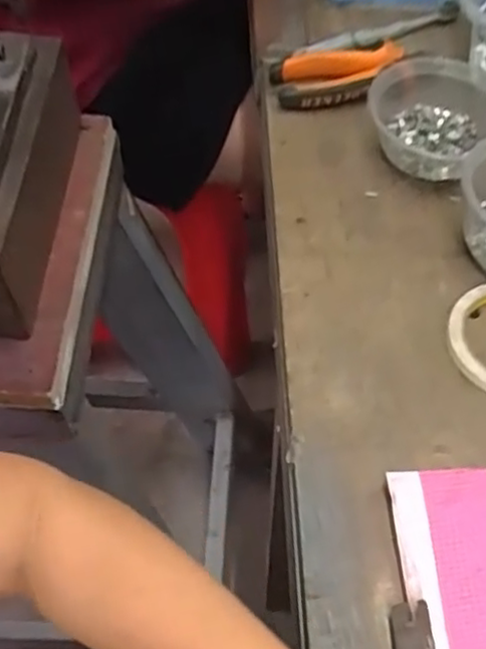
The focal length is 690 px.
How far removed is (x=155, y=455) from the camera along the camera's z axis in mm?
1257

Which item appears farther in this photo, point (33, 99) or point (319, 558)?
point (33, 99)

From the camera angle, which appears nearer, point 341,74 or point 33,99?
point 33,99

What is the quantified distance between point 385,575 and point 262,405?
881 mm

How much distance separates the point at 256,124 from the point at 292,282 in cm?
39.4

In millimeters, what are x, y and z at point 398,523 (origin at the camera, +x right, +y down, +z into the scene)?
(93, 120, 392)

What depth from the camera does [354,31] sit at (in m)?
0.686

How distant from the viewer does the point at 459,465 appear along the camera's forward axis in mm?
420

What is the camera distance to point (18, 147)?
1.747 feet

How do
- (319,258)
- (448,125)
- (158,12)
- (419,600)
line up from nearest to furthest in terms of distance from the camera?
(419,600) < (319,258) < (448,125) < (158,12)

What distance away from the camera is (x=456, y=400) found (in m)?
0.456

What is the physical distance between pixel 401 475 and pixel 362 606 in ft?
0.272

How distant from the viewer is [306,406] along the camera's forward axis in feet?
1.493

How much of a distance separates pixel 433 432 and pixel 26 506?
0.829 ft

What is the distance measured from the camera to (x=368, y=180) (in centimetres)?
59.1

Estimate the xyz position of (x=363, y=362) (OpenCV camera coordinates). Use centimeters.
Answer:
(8.4, 2.9, 47.7)

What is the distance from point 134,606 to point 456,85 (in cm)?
51.3

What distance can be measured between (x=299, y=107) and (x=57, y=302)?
0.261 m

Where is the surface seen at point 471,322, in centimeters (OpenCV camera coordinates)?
(16.4, 0.2, 49.4)

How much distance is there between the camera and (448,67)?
2.067ft

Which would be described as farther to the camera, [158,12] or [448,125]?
[158,12]

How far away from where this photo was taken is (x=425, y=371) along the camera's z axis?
1.547 feet

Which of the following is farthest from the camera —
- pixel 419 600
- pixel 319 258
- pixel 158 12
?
pixel 158 12
